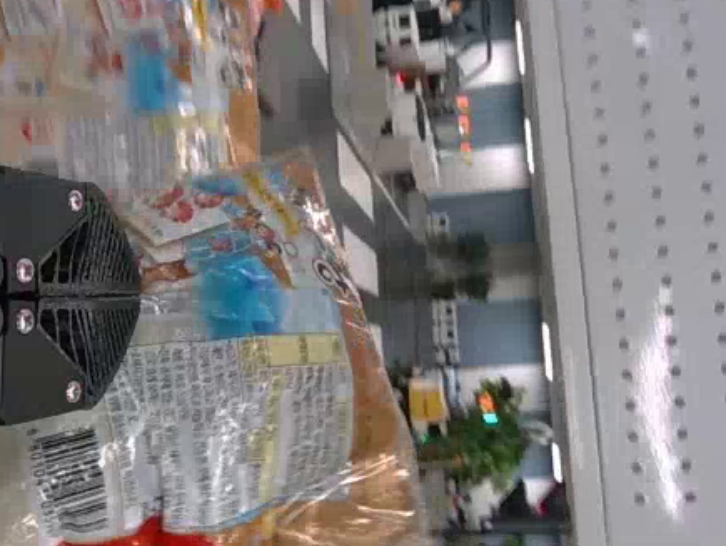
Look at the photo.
Along the viewing direction, how far away is point (x=20, y=366) (mm)?
126
How far is point (x=579, y=520) from me, looking through this camera (mm)?
334
From the camera, how far is point (x=404, y=32) (mm)?
7589
Quick one: point (x=361, y=192) nearer the lens than point (x=725, y=490)? Answer yes or no.
No
